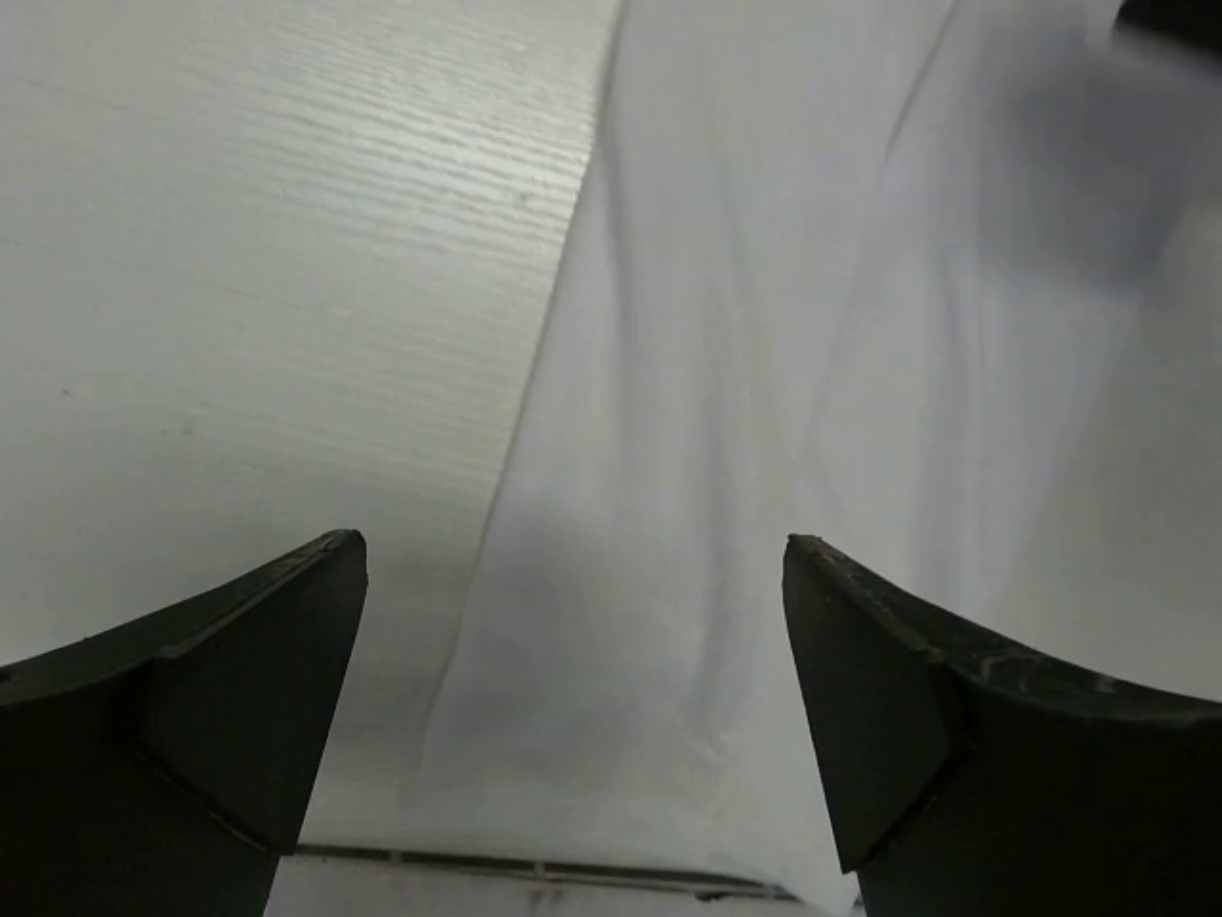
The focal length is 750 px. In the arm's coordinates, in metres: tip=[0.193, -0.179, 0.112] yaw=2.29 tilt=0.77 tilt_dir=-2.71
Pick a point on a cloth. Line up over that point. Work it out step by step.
Cloth: pixel (867, 310)
Spot straight below the gripper: (500, 471)
Offset right in the image ≈ 0.128 m
Offset up in the image ≈ 0.054 m
Image right, in the arm's axes = (cos(yaw), sin(yaw)) = (cos(2.29), sin(2.29)) = (-0.659, 0.752)
Image up, in the arm's axes = (-sin(yaw), cos(yaw)) = (-0.752, -0.659)
Move = offset right × image right + offset up × image up = 0.128 × (-0.659, 0.752) + 0.054 × (-0.752, -0.659) = (-0.125, 0.061) m
New position = tip + move = (0.193, -0.179) + (-0.125, 0.061) = (0.068, -0.118) m
Distance to move = √((-0.125)² + 0.061²) = 0.139 m
Lined up before moving (within 0.02 m)? 0.139 ≥ 0.02, so no
